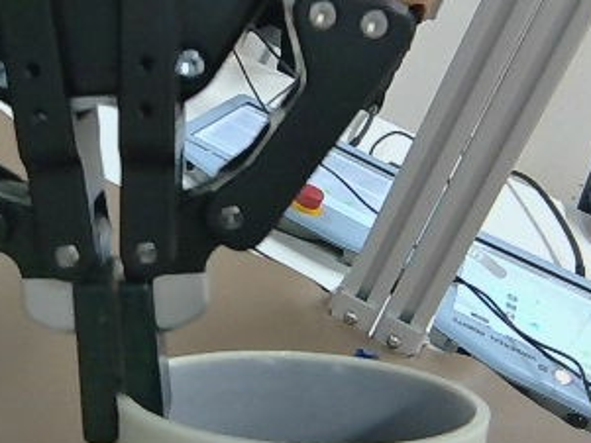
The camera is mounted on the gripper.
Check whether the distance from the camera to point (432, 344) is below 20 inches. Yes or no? No
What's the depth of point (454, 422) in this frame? 8 inches
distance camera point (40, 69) 7 inches
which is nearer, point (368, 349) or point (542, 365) Point (368, 349)
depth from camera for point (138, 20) 7 inches
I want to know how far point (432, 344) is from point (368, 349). 10 inches
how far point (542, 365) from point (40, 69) 30 inches
